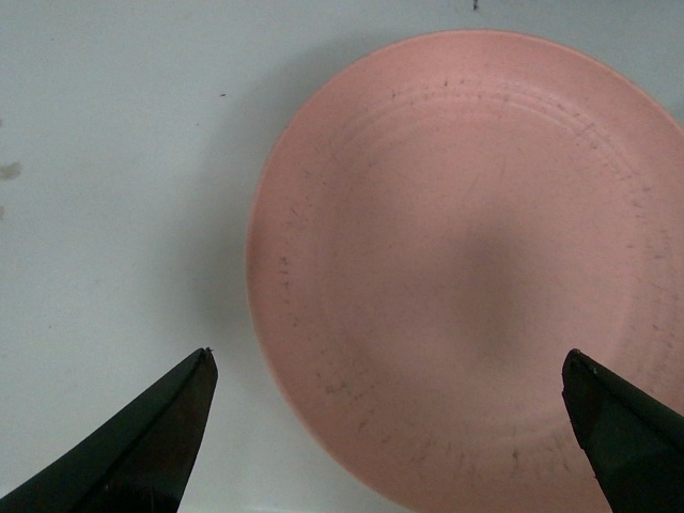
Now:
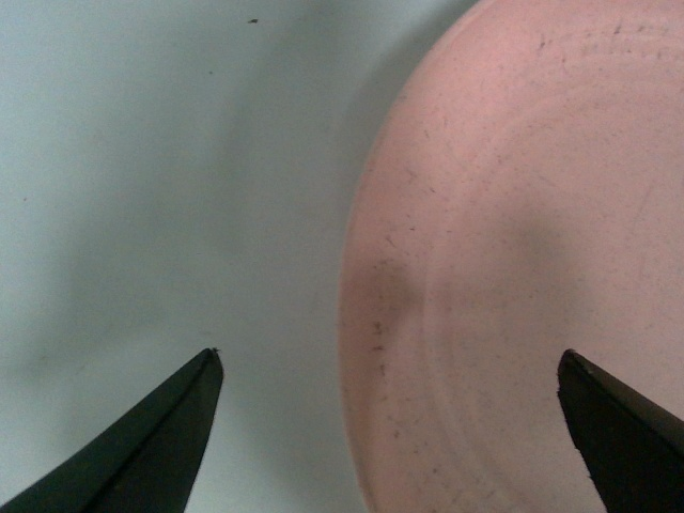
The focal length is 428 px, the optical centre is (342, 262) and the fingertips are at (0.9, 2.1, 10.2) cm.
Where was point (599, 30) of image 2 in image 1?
[432, 84]
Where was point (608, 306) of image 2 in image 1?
[445, 252]
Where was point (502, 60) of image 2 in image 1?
[366, 105]
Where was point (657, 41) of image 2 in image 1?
[476, 88]
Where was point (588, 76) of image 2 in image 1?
[431, 111]
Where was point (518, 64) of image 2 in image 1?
[379, 107]
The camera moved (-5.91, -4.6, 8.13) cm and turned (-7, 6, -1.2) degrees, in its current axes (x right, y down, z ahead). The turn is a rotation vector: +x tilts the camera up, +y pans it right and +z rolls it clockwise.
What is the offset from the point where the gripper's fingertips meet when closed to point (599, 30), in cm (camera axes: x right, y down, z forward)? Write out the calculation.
In image 1: (432, 84)
Lens distortion: small
Corrected for the turn = (432, 84) rotated by (7, -6, 1.2) degrees = (394, 24)
Shift in x = 394 - 599 = -205 px
Pixels from centre = 394 - 342 = 52 px
Depth = (focal length · move right - pixels from centre · move ahead) / shift = (428 · (-5.91) - 52 · 8.13) / (-205) = (-2529.48 - 422.76) / (-205) = -2952.24 / (-205) = 14.4 cm
Right of the camera = (x - centre x) · depth / focal length = (599 - 342) · 14.4 / 428 = 8.6 cm
Down from the camera = (y - centre y) · depth / focal length = (30 - 262) · 14.4 / 428 = -7.8 cm
Offset = (right, down, depth) - fingertips = (8.6, -7.8, 14.4) - (0.9, 2.1, 10.2) = (7.7, -9.9, 4.2) cm
Would the fingertips close on that exact spot? no
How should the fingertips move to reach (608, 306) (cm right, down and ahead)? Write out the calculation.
In image 1: (445, 252)
Lens distortion: small
Corrected for the turn = (445, 252) rotated by (7, -6, 1.2) degrees = (400, 202)
Shift in x = 400 - 608 = -208 px
Pixels from centre = 400 - 342 = 58 px
Depth = (focal length · move right - pixels from centre · move ahead) / shift = (428 · (-5.91) - 58 · 8.13) / (-208) = (-2529.48 - 471.54) / (-208) = -3001.02 / (-208) = 14.4 cm
Right of the camera ≈ 9.1 cm
Down from the camera ≈ 1.5 cm
Offset = (right, down, depth) - fingertips = (9.1, 1.5, 14.4) - (0.9, 2.1, 10.2) = (8.2, -0.6, 4.2) cm
Would the fingertips close on that exact spot? no
